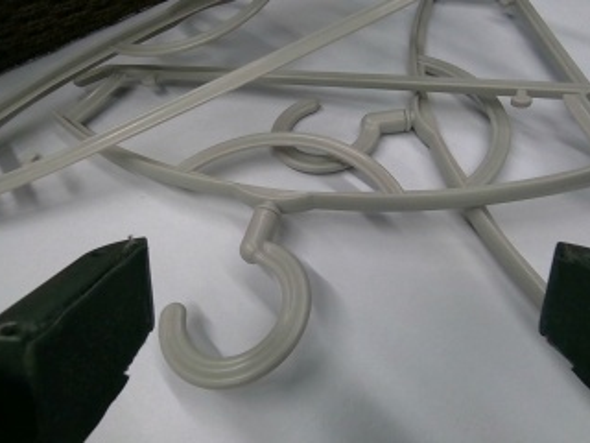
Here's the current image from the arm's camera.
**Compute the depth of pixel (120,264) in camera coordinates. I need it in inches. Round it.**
3 inches.

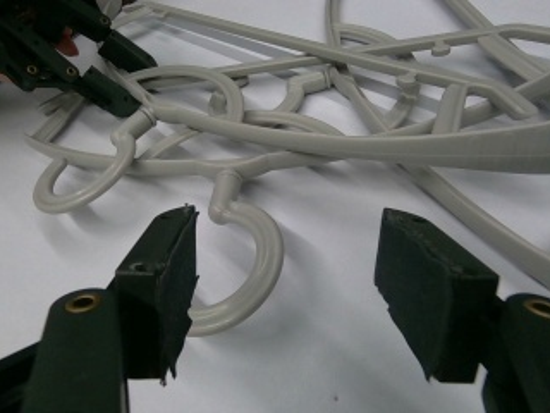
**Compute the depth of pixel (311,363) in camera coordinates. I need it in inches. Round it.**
6 inches.

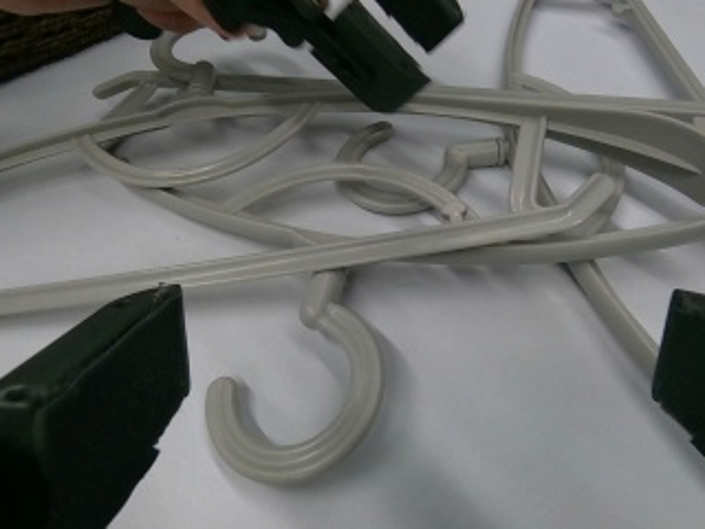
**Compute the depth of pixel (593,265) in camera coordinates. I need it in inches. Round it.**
7 inches.

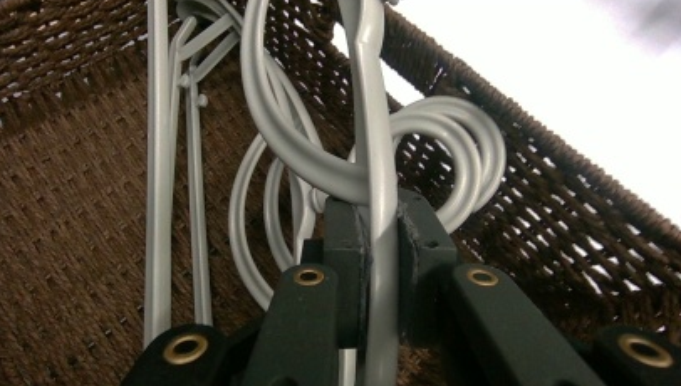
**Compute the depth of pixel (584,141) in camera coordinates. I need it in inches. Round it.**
13 inches.

